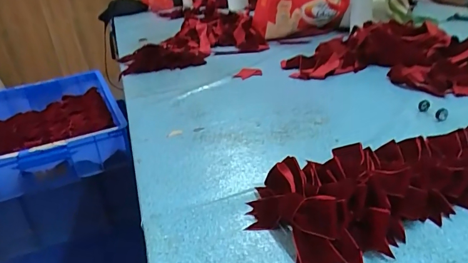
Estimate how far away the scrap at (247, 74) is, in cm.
100.4
